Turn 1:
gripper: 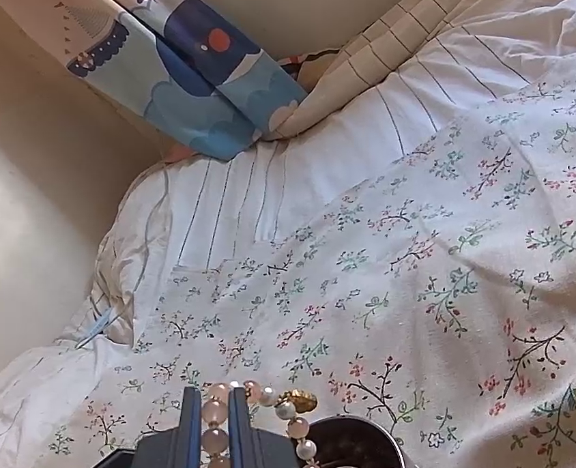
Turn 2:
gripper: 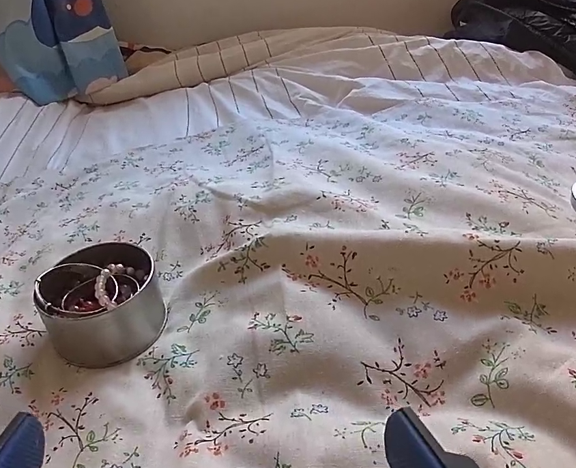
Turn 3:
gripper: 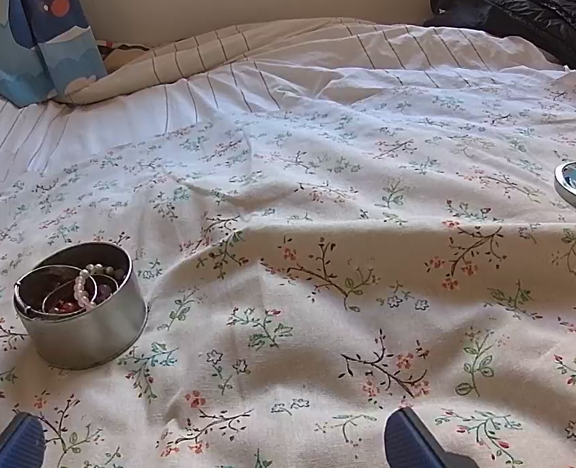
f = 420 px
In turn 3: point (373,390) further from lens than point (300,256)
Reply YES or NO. NO
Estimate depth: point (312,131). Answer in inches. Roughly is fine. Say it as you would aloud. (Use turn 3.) twenty inches
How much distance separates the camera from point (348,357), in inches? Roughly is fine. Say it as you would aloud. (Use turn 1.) twelve inches
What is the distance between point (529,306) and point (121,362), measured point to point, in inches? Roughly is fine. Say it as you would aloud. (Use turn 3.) eleven inches
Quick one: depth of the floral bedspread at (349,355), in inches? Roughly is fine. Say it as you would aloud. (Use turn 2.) ten inches
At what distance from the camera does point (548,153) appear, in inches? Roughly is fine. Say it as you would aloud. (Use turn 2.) eighteen inches
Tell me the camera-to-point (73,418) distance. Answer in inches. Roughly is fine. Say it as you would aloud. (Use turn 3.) eight inches
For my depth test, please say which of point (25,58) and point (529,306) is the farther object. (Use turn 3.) point (25,58)
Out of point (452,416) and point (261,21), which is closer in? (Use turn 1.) point (452,416)
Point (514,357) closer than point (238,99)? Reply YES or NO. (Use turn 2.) YES
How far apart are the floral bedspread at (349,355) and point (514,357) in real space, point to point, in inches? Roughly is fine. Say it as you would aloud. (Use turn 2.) four inches
